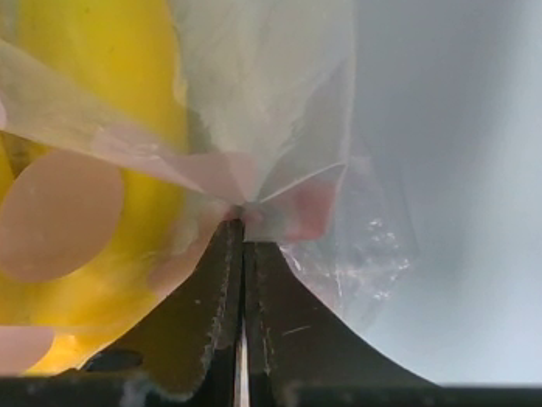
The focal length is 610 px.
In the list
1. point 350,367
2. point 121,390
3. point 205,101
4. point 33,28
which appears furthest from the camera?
point 205,101

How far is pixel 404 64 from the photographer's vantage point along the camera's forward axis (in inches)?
5.42

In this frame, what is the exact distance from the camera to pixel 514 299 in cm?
15.6

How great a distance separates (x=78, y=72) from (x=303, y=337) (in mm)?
66

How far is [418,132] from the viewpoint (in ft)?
0.473

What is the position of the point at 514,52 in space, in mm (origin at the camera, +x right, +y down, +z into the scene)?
(52, -33, 131)

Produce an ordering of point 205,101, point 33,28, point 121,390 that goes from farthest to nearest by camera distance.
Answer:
point 205,101, point 33,28, point 121,390

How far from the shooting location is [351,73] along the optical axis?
5.31 inches

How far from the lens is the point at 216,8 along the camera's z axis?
0.431 feet

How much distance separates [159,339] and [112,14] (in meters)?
0.064

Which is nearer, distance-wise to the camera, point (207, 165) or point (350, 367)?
point (350, 367)

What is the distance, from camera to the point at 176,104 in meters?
0.124

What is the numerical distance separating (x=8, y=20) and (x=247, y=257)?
64mm

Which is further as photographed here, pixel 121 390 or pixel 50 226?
pixel 50 226

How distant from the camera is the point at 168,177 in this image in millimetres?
124

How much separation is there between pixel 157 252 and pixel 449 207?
0.073 meters

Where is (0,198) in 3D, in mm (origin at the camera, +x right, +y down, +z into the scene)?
(-51, -2, 110)

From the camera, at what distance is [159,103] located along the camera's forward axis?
4.70 inches

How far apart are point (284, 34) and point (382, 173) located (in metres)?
0.041

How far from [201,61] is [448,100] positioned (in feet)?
0.187

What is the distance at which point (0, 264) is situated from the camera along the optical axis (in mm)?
112

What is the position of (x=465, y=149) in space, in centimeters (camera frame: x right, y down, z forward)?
(4.6, -1.3, 14.3)

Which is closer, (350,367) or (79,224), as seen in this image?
(350,367)
